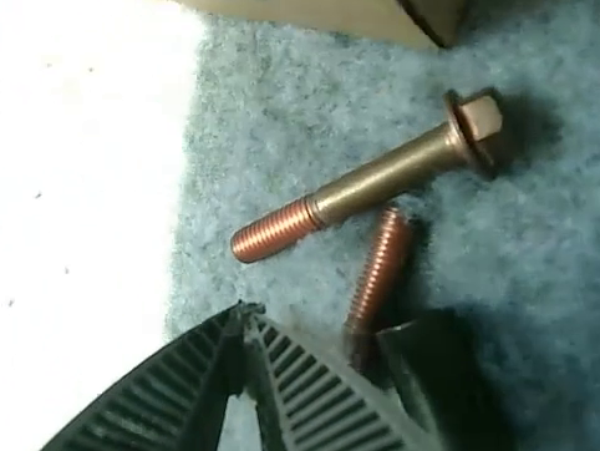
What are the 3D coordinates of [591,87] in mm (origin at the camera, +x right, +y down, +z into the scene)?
(59, -28, 119)

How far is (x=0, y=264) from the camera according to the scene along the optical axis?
210mm

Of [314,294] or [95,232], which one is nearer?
[314,294]

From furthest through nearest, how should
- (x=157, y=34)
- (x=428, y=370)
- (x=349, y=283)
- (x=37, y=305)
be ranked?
(x=37, y=305) > (x=157, y=34) > (x=349, y=283) > (x=428, y=370)

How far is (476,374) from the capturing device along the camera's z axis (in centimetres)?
12.0

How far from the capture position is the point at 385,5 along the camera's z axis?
10.7 centimetres

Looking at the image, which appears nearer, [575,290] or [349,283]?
[575,290]

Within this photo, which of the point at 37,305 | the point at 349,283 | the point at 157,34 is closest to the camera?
the point at 349,283

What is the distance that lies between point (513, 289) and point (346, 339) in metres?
0.039

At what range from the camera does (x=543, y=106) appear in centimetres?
12.3

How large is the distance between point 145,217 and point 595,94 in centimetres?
12.5

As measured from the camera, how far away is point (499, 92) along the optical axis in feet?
0.413

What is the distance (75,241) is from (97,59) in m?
0.062

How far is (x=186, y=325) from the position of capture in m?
0.167

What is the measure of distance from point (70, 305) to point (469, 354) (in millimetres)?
135

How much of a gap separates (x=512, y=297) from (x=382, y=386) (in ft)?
0.121

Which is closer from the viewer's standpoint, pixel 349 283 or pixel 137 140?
pixel 349 283

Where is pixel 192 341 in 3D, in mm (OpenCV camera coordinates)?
(-22, 24, 114)

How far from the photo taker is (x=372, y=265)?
133 millimetres

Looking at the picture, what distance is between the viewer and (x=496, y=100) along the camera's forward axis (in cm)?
11.7

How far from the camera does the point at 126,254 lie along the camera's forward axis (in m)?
0.179

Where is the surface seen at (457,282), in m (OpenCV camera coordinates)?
(0.036, 0.013, 0.130)

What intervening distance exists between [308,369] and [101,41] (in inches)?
5.40
